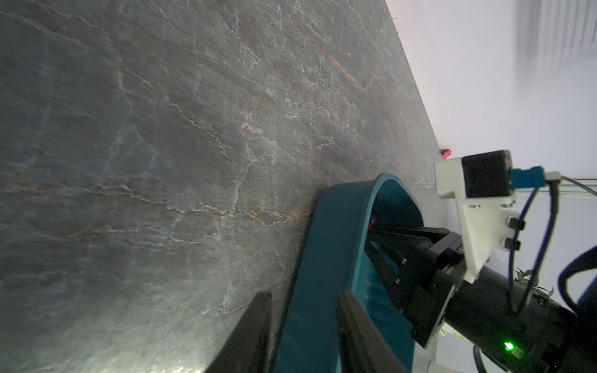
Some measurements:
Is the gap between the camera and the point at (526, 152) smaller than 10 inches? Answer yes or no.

no

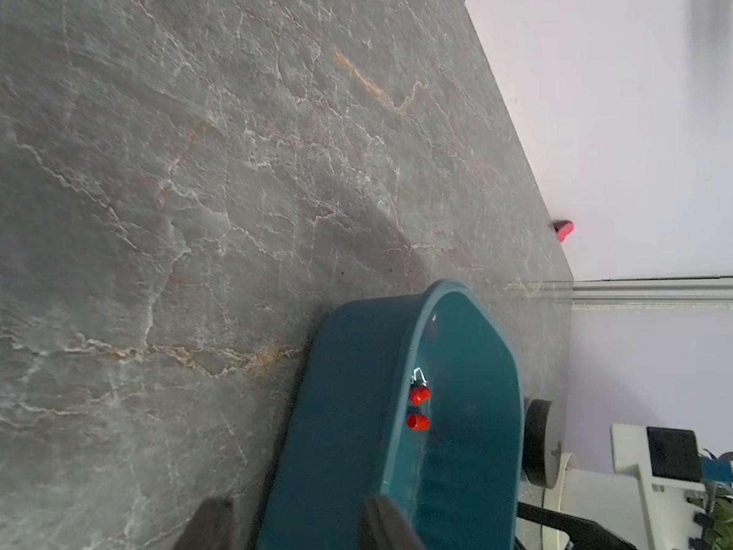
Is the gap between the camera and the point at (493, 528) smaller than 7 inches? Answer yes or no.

no

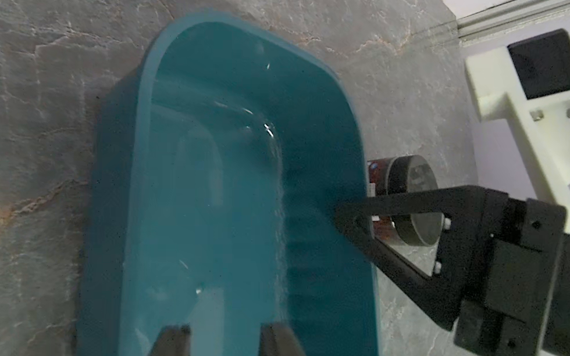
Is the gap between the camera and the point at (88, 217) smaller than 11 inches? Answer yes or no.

yes

